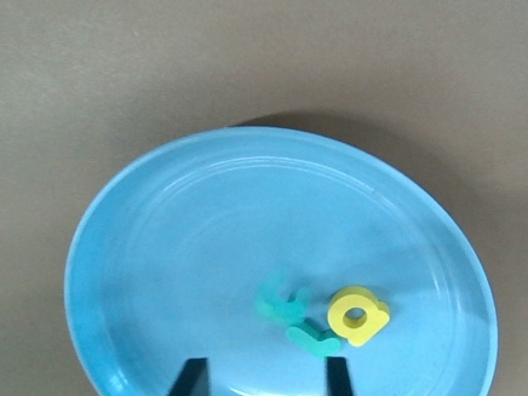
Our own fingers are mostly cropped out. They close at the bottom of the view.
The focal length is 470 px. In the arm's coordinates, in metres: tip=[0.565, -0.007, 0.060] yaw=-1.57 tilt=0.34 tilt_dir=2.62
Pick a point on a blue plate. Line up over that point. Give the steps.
Blue plate: pixel (224, 212)
Going straight down, the gripper lands at: (296, 291)
Offset right in the image ≈ -0.033 m
Offset up in the image ≈ 0.038 m
Image right, in the arm's axes = (cos(yaw), sin(yaw)) = (cos(-1.57), sin(-1.57)) = (0.001, -1.000)
Image up, in the arm's axes = (-sin(yaw), cos(yaw)) = (1.000, 0.001)
Move = offset right × image right + offset up × image up = -0.033 × (0.001, -1.000) + 0.038 × (1.000, 0.001) = (0.038, 0.033) m
Goal = tip + move = (0.565, -0.007) + (0.038, 0.033) = (0.603, 0.026) m
Length of the move = √(0.038² + 0.033²) = 0.050 m
Lined up before moving (within 0.02 m)? 0.050 ≥ 0.02, so no
